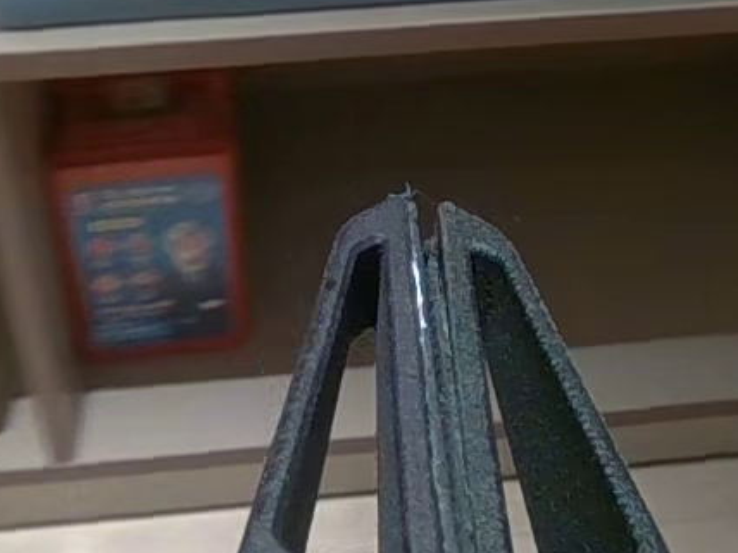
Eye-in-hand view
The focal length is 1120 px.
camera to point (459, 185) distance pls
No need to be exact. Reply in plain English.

The distance between the lens and point (459, 185) is 1.09 meters.

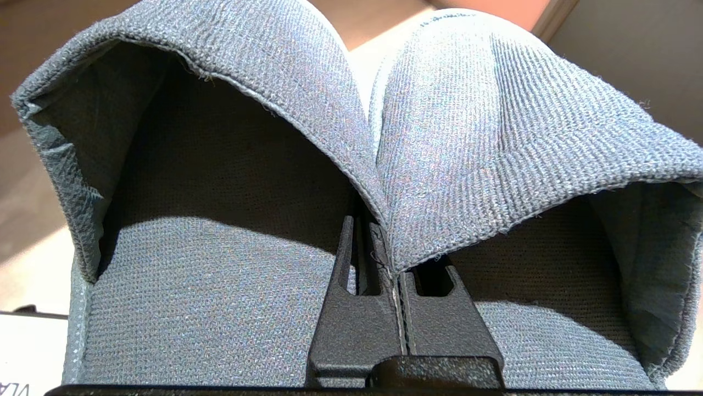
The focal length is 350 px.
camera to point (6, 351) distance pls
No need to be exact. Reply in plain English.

The distance between the lens and point (6, 351) is 0.37 meters.

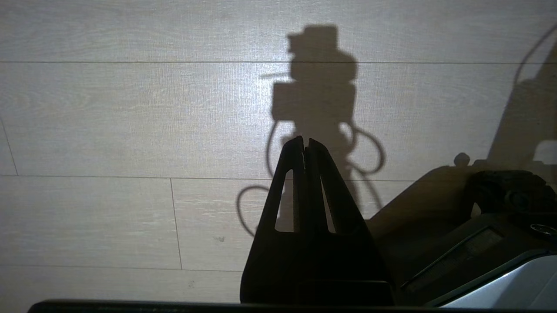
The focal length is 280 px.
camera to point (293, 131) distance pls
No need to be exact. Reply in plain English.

The distance between the lens and point (293, 131) is 0.48 meters.

